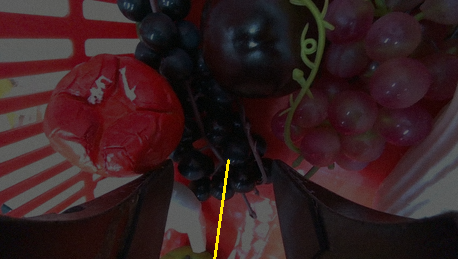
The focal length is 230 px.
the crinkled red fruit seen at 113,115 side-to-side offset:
Left by 47 mm.
